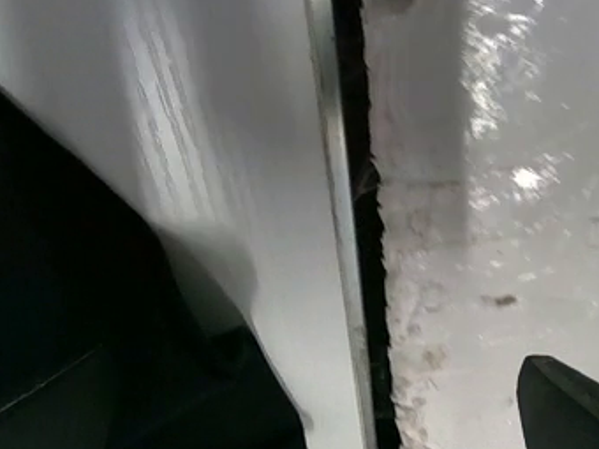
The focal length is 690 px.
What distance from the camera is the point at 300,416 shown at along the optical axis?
8.05 inches

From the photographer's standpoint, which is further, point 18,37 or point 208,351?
point 208,351

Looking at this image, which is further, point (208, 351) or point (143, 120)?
point (208, 351)

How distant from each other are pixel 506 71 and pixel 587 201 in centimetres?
4.2

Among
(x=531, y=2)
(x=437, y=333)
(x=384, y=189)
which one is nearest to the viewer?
(x=531, y=2)

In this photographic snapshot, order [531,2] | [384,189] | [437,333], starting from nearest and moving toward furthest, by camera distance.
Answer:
[531,2] → [384,189] → [437,333]

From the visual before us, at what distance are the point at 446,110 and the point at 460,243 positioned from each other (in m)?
0.037

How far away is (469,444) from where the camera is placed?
21.5cm

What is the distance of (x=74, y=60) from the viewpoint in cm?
14.6

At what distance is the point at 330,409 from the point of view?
0.204 meters

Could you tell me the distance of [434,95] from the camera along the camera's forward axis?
0.501 feet

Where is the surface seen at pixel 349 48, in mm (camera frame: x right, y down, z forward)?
(11, -37, 148)

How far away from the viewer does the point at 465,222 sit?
0.559 ft

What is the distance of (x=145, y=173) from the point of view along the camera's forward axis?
0.526ft

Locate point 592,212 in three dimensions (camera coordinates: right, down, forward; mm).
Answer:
(74, -3, 170)

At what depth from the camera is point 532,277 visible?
180mm

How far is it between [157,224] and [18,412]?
0.067 metres

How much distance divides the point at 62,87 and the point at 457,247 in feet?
0.325

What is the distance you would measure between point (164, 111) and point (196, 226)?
0.096ft

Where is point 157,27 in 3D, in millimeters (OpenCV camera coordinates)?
(-28, -39, 144)

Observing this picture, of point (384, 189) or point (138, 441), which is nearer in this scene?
point (384, 189)

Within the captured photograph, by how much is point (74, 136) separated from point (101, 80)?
0.015m

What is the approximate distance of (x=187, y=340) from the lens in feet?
0.595
